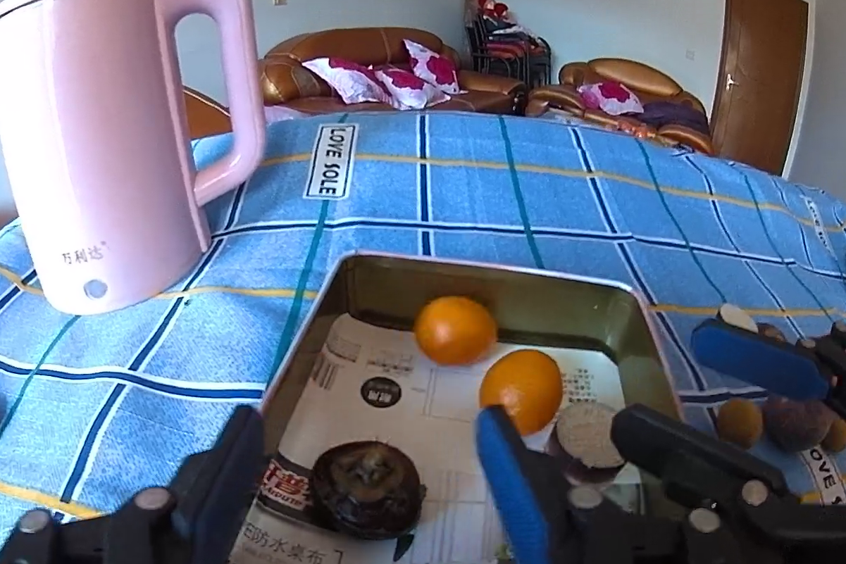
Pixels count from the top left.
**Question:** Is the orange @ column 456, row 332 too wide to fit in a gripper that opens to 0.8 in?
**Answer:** yes

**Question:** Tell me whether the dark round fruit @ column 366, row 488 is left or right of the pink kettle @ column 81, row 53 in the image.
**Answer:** right

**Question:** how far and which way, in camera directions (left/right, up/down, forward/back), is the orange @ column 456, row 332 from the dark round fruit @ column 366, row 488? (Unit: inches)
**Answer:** right by 1.6 in, up by 1.9 in and forward by 2.2 in

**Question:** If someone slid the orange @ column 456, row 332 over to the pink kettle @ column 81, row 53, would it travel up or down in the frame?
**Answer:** up

